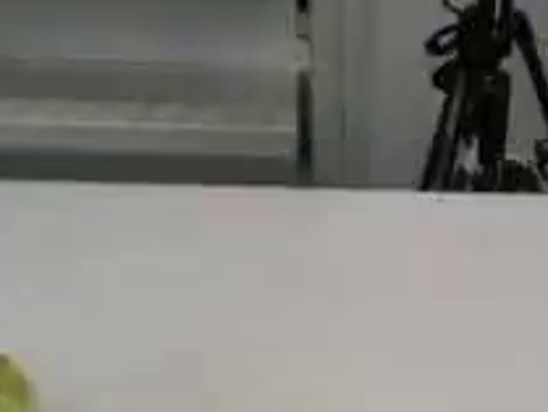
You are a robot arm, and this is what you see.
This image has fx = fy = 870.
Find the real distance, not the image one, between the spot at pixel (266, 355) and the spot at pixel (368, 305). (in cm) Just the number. 8.5
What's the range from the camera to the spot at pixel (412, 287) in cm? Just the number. 57.1
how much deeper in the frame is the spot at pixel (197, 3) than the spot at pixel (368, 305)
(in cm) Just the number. 98.9
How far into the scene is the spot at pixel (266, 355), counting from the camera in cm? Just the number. 49.4
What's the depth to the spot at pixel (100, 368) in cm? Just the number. 48.8
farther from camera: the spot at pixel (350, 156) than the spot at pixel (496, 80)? Yep.
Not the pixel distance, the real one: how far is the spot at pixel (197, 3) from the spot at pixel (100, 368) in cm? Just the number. 113.1
